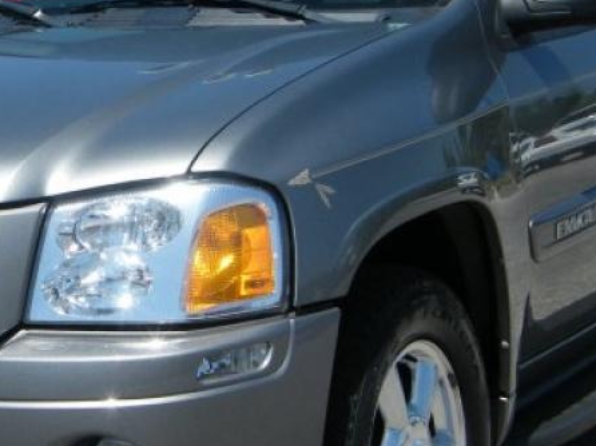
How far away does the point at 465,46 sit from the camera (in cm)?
396

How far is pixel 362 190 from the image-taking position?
3357 mm

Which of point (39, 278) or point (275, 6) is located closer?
point (39, 278)

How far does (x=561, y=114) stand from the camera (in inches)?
168

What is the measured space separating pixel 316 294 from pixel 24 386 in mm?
561

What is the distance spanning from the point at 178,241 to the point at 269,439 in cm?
39

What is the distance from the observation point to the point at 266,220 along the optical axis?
3.14 m

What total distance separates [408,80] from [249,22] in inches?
22.7

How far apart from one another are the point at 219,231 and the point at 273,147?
0.70ft

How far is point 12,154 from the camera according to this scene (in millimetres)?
3157

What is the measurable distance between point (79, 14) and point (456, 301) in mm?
1299

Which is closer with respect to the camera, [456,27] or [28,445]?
[28,445]

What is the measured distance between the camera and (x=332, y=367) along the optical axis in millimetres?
3231

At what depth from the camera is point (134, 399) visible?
2.97 m

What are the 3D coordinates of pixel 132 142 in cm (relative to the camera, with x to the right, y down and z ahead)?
(-30, -15, 318)

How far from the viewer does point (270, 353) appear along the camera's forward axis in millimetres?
3088

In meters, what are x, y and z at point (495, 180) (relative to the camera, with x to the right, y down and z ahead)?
(0.43, -0.09, 3.88)

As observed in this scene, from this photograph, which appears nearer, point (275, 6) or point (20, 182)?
point (20, 182)

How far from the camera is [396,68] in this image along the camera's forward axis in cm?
367

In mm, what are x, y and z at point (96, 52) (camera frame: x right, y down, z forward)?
(-448, -380, 3849)

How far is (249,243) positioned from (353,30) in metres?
0.94
